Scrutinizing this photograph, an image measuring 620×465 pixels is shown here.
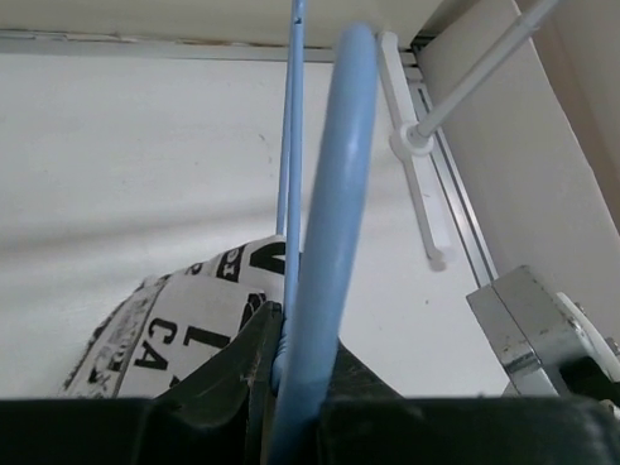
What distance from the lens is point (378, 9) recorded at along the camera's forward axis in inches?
28.36

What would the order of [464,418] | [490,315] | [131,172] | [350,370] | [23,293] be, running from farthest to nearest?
[131,172] → [23,293] → [490,315] → [350,370] → [464,418]

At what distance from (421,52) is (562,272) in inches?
17.30

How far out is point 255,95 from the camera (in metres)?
0.66

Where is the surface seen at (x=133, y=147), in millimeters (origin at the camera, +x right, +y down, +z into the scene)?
(-199, -96, 564)

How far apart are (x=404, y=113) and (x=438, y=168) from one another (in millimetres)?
105

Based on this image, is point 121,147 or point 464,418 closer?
point 464,418

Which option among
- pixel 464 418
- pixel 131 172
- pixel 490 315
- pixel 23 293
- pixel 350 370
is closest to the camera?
pixel 464 418

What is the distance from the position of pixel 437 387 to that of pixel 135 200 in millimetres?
426

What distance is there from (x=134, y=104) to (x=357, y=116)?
1.893 ft

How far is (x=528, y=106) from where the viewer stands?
2.366 feet

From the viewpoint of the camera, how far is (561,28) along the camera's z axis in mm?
762

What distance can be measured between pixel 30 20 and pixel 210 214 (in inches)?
11.41

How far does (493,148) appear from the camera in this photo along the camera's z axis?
0.76 metres

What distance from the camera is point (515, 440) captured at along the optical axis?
0.102ft

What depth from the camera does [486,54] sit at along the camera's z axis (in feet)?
1.86

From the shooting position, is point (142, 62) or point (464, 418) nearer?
point (464, 418)

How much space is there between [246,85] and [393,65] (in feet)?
0.79

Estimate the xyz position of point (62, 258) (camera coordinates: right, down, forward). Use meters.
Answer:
(-0.246, 0.026, 0.489)

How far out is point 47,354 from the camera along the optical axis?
453 millimetres

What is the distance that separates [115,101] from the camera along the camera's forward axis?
576mm

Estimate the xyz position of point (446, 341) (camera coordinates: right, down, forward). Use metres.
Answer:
(0.180, 0.144, 0.643)
